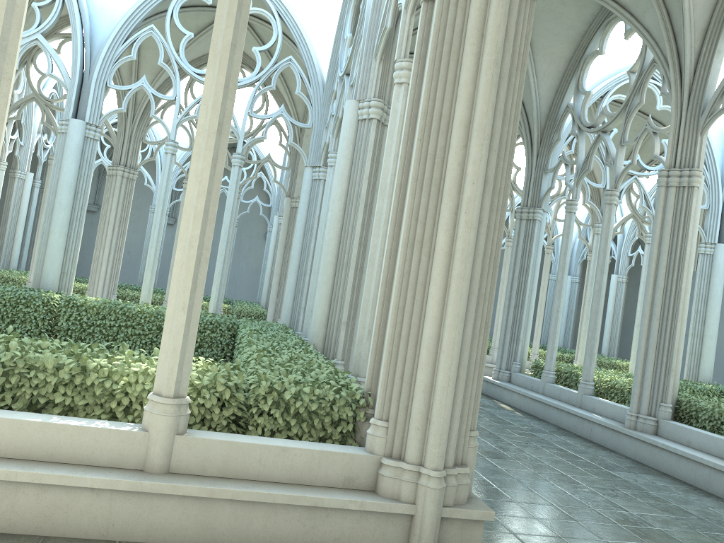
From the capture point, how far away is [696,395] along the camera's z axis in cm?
912

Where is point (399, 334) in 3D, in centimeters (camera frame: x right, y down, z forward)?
(25, 41, 411)

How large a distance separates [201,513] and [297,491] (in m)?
0.56

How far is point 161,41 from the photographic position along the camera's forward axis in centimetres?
1196

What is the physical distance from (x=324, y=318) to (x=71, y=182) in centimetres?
639

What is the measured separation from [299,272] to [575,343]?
2396cm

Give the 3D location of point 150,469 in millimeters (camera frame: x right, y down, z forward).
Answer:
(-1251, 1176, 3717)

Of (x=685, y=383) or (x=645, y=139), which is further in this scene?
(x=645, y=139)

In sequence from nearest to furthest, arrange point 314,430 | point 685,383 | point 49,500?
point 49,500 < point 314,430 < point 685,383

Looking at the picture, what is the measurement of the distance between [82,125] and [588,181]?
10.3 m

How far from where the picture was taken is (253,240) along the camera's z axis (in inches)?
1155

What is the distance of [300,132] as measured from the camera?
1684 centimetres

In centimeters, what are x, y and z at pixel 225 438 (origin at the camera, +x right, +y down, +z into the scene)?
(-84, 103, 389)

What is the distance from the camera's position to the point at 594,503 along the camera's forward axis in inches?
232

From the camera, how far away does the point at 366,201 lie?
777 centimetres

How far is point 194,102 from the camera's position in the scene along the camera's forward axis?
1204 cm

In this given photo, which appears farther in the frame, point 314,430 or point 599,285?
point 599,285

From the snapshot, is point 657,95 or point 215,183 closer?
point 215,183

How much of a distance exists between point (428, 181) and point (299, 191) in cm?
1303

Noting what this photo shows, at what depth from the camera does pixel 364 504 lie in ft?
12.5

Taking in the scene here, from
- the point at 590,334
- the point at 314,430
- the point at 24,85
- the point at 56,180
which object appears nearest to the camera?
the point at 314,430

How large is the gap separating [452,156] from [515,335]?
382 inches

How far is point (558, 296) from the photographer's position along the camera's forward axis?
11772 millimetres
